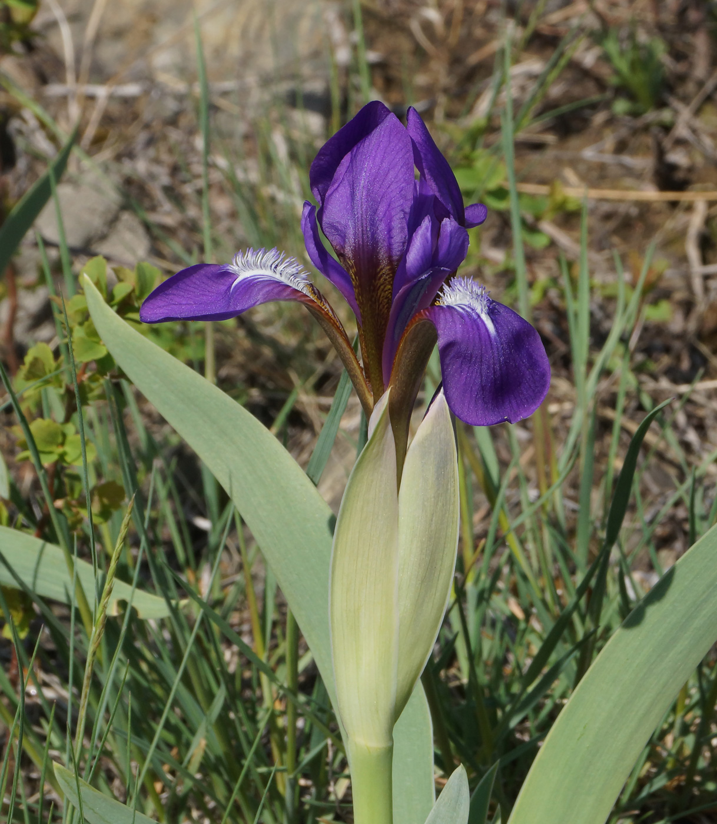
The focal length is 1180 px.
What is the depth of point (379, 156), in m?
0.206
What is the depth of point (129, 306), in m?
0.273
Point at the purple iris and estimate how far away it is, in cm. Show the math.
Pixel: (384, 276)
Edge pixels: (302, 223), (549, 378)
Size in pixels = sqrt((549 - 302)^2 + (378 - 223)^2) = 292 px
Real size: about 5.1 cm
Depth = focal length * real size / size in pixels = 1180 * 5.1 / 292 = 20.6 cm
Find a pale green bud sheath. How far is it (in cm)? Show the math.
Pixel: (425, 541)
Edge pixels: (398, 714), (440, 392)
Size in pixels = sqrt((440 - 398)^2 + (714 - 392)^2) = 325 px
Real size: about 5.5 cm
Depth = focal length * real size / size in pixels = 1180 * 5.5 / 325 = 20.0 cm
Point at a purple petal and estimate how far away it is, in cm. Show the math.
Pixel: (228, 288)
Edge pixels: (139, 310), (306, 273)
Size in pixels = sqrt((306 - 139)^2 + (310 - 273)^2) = 171 px
Real size: about 3.1 cm
Depth = focal length * real size / size in pixels = 1180 * 3.1 / 171 = 21.4 cm
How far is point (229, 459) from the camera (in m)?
0.221
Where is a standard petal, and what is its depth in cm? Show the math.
Pixel: (371, 204)
Edge pixels: (359, 303), (389, 113)
Size in pixels = sqrt((389 - 359)^2 + (303 - 113)^2) = 192 px
Real size: about 3.4 cm
Depth = focal length * real size / size in pixels = 1180 * 3.4 / 192 = 20.9 cm
